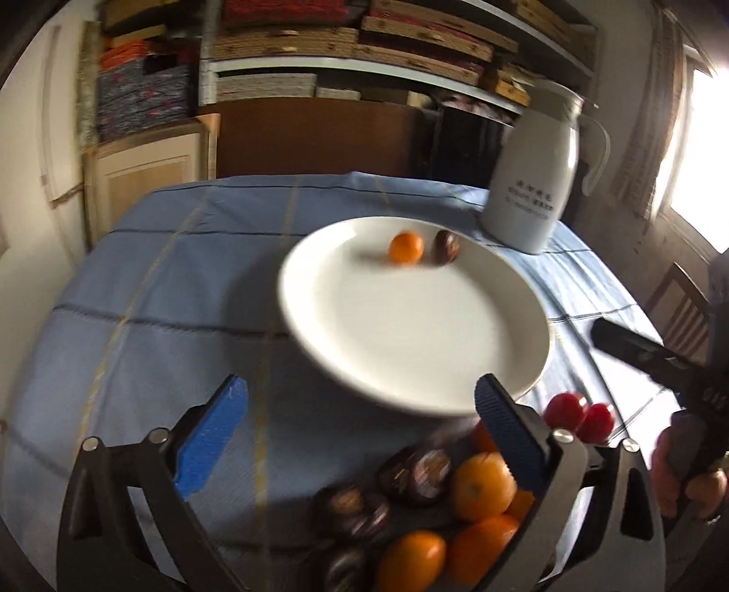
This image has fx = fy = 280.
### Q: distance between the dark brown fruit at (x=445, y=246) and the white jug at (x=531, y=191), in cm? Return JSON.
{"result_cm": 19.6}

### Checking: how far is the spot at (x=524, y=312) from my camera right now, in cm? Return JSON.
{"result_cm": 25.4}

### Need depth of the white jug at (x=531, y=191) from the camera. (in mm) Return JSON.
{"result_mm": 350}

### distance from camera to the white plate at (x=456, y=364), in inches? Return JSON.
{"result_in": 8.6}

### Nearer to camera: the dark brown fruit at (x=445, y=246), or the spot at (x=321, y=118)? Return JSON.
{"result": "dark brown fruit at (x=445, y=246)"}

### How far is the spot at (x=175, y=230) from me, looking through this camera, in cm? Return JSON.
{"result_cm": 32.2}

